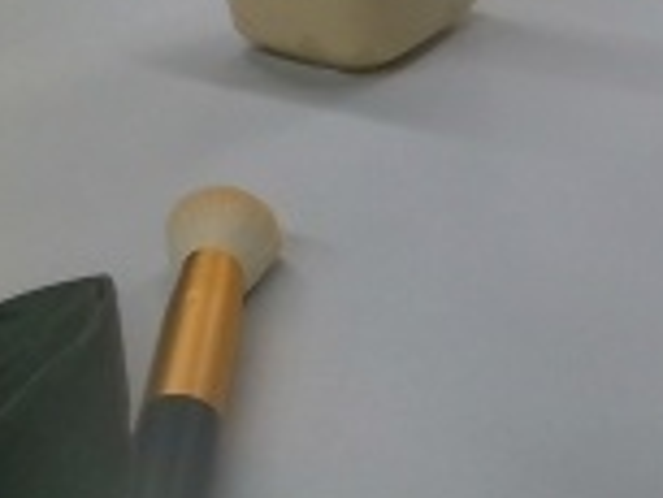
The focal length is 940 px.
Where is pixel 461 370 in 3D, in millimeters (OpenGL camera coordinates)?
(31, -28, -217)

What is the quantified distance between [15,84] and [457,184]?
0.654ft

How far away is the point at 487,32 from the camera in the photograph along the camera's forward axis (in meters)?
0.374

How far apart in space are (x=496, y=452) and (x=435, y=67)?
0.193m

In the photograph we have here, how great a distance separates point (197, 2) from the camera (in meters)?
0.446

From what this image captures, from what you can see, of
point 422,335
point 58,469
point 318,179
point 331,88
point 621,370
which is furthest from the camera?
point 331,88

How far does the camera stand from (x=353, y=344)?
0.232 metres

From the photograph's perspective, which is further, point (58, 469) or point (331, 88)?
point (331, 88)

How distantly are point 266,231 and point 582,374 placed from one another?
9.0cm

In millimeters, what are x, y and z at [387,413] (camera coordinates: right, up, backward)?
(13, -37, -210)

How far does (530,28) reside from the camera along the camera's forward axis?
37.1cm

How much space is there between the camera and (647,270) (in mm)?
235

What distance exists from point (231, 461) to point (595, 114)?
0.173m

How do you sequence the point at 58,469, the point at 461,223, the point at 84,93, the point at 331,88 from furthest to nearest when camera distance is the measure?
1. the point at 84,93
2. the point at 331,88
3. the point at 461,223
4. the point at 58,469

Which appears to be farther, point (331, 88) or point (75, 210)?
point (331, 88)

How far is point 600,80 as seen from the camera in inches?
12.80

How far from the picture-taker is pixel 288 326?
241 millimetres

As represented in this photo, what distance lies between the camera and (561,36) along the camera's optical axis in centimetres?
36.2

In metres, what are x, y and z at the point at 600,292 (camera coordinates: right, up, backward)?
(0.068, -0.011, -0.231)

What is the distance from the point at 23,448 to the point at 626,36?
324 mm

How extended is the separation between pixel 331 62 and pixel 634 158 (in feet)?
0.422

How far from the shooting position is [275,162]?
0.312m

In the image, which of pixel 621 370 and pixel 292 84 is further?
pixel 292 84
